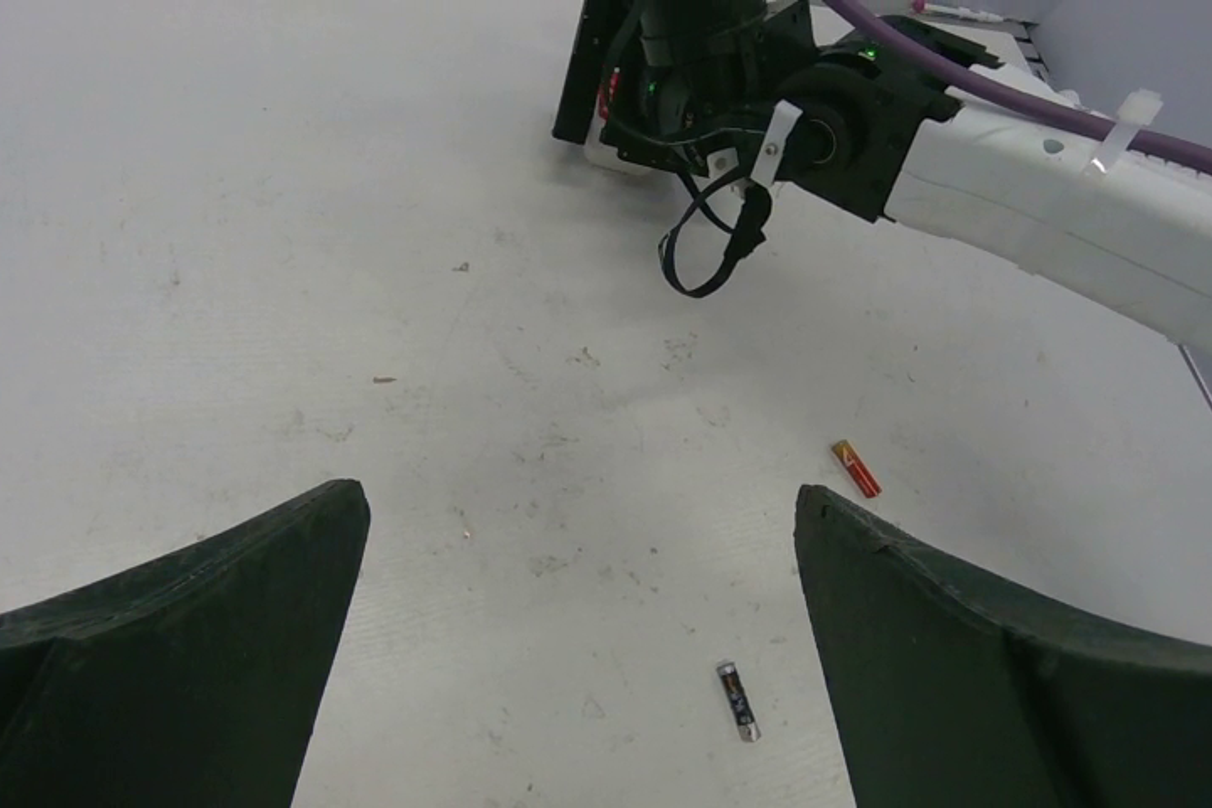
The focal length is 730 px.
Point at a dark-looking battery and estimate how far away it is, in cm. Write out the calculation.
Position in the image: (729, 674)
Endpoints: (724, 662), (752, 741)
Apparent span = sqrt((752 - 724)**2 + (741 - 662)**2) = 84 px
Physical span ~ 4.4 cm
Depth = focal length * physical span / apparent span = 730 * 4.4 / 84 = 38.2 cm
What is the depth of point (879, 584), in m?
0.10
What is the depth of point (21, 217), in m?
0.39
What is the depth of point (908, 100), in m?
0.28
